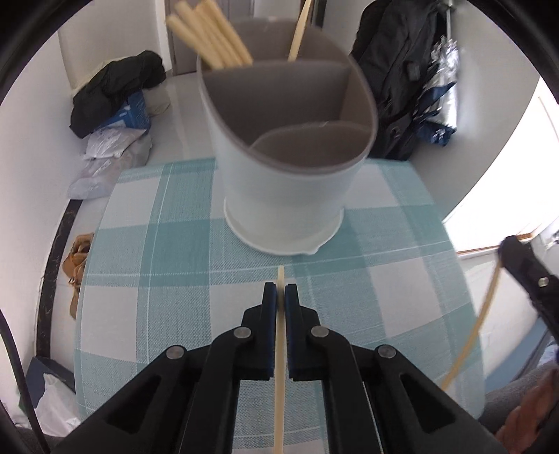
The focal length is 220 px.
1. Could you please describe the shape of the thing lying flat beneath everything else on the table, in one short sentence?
It is a flat rectangle.
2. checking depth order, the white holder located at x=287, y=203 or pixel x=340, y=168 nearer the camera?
Pixel x=340, y=168.
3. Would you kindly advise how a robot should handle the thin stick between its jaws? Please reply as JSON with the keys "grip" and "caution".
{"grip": "Close the jaws gently around the stick and keep it aligned between them", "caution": "Avoid squeezing or bending it hard, as a thin stick may snap"}
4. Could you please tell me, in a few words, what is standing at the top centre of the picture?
A white divided holder
